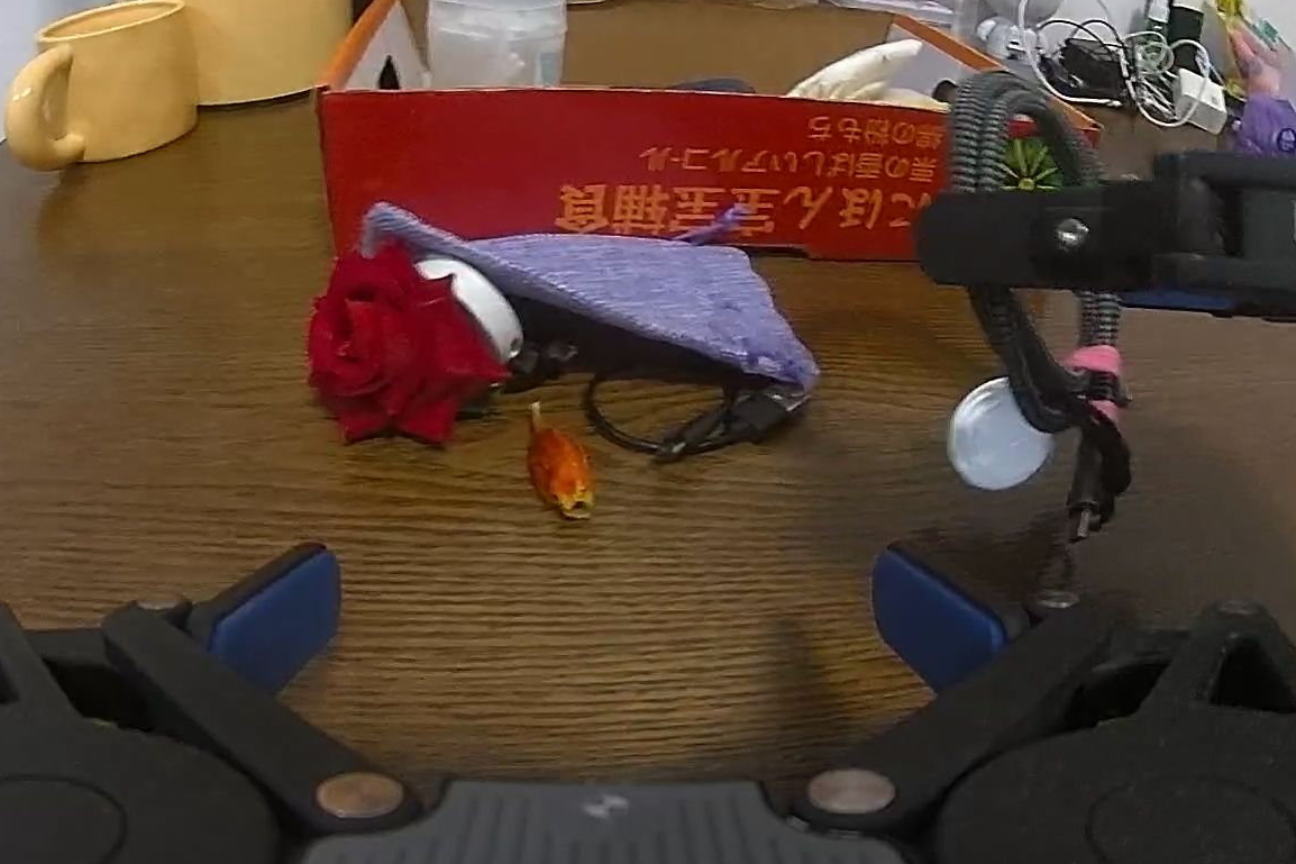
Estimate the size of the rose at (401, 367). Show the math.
Actual span ≈ 5.6 cm
Endpoints: (336, 266), (446, 437)
Span in the image = √((446 - 336)² + (437 - 266)²) = 203 px
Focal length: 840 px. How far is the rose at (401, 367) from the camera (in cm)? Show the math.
Distance from the camera = focal length × actual span / span in the image = 840 × 5.6 / 203 = 23.2 cm
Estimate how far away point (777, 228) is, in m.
0.327
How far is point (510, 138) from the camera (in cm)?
29.1
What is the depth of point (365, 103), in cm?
27.6
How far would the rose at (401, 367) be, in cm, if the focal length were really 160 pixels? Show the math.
Distance from the camera = focal length × actual span / span in the image = 160 × 5.6 / 203 = 4.4 cm
